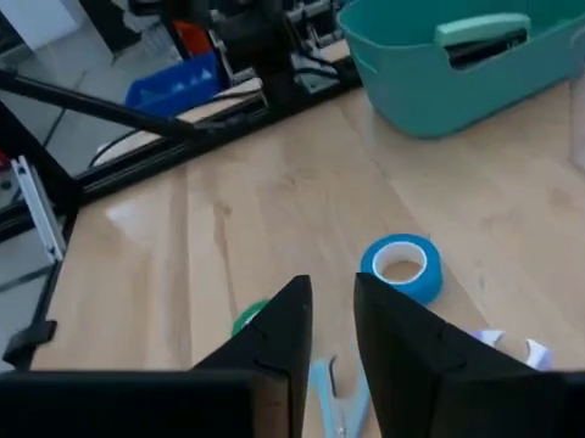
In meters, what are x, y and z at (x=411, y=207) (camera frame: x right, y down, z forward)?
(0.116, -0.011, 0.386)

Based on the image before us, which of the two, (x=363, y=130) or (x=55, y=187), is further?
(x=55, y=187)

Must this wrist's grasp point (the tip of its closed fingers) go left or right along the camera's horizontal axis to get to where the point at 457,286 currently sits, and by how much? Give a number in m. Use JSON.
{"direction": "right", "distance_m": 0.120}

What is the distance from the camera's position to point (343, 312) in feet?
1.087

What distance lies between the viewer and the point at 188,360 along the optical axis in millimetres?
348

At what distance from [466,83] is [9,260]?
259.4 centimetres

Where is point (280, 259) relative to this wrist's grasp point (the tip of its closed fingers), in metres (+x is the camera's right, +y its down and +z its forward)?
(-0.022, 0.021, 0.287)

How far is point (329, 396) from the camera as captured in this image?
0.866 feet

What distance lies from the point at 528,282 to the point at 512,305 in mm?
24

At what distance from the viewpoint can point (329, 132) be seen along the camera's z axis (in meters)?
0.525

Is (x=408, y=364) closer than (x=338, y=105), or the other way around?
(x=408, y=364)

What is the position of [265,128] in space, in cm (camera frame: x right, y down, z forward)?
(-4.1, -13.4, 58.7)

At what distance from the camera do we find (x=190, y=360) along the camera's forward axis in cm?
34.7

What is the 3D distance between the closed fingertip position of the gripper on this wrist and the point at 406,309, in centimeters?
3.1

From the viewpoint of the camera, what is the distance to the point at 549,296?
0.283 m

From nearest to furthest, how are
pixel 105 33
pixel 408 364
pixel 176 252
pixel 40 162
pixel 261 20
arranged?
pixel 408 364 < pixel 176 252 < pixel 261 20 < pixel 40 162 < pixel 105 33

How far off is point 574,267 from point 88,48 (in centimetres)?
509.6

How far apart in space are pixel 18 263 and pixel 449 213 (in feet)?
8.126

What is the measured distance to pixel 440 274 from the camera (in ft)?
1.003

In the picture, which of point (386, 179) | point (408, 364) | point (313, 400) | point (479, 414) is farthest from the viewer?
point (386, 179)

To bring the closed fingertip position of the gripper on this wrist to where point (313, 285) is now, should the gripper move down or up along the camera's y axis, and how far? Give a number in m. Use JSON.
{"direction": "down", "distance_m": 0.041}

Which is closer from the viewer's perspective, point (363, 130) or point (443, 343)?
point (443, 343)

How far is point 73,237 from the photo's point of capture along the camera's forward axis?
551 mm

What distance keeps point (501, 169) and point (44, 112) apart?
4.234 m

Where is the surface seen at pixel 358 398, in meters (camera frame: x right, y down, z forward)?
(0.044, 0.119, 0.259)

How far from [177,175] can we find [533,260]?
1.499ft

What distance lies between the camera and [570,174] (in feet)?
1.148
